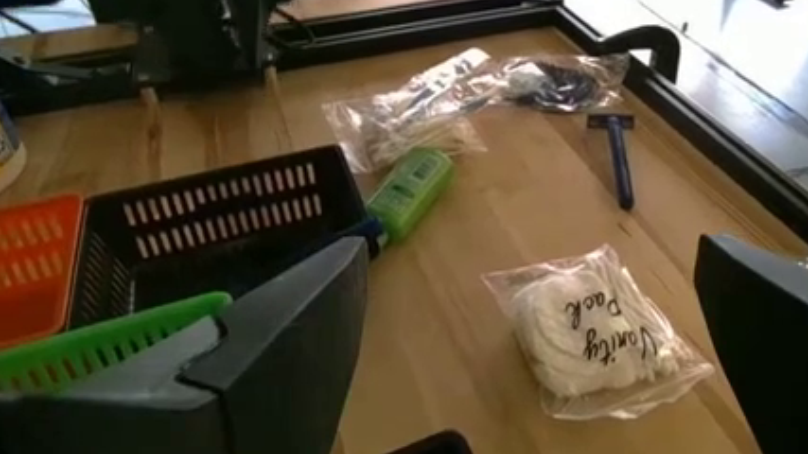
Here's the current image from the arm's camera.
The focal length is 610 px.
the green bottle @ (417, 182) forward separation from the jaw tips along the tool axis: 29.4 cm
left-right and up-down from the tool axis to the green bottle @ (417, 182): 5.9 cm left, 11.4 cm down
